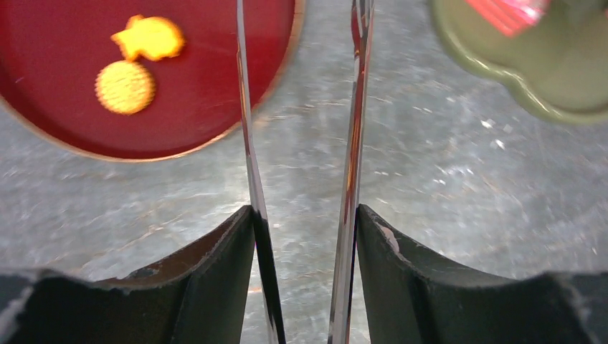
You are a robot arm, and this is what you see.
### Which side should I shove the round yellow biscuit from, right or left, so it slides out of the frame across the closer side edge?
right

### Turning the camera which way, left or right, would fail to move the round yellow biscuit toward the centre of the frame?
right

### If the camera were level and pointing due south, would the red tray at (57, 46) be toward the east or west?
east

